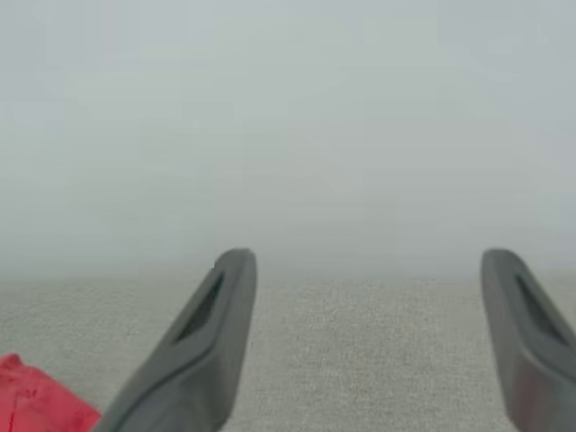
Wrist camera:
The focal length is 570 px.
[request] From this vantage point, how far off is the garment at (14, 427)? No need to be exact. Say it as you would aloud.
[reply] thirty-three centimetres
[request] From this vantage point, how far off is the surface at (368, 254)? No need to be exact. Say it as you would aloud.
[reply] sixty-six centimetres
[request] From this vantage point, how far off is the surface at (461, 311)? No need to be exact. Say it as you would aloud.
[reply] forty-one centimetres
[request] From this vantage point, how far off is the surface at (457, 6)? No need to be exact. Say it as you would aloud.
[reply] fifty-one centimetres
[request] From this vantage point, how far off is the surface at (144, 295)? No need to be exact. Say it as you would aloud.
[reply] fifty centimetres
